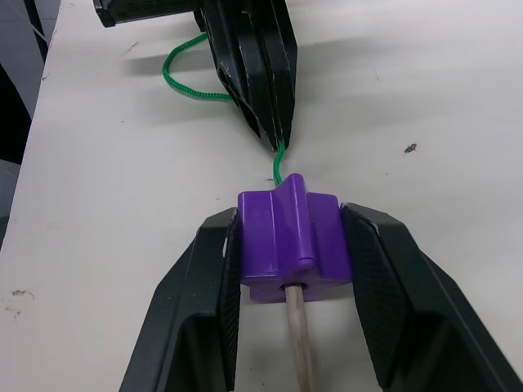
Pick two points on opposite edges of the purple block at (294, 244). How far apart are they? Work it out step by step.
True size ≈ 3.0 cm
Edges: (292, 174), (296, 282)
Size in pixels = sqrt((296 - 292)^2 + (282 - 174)^2) = 108 px
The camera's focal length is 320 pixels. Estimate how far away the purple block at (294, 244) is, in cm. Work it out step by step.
Depth = focal length * true size / size in pixels = 320 * 3.0 / 108 = 8.9 cm
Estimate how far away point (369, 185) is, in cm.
12.3
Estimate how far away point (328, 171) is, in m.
0.125
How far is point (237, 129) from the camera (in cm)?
13.7
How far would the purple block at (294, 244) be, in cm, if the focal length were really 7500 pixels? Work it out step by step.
Depth = focal length * true size / size in pixels = 7500 * 3.0 / 108 = 208.3 cm
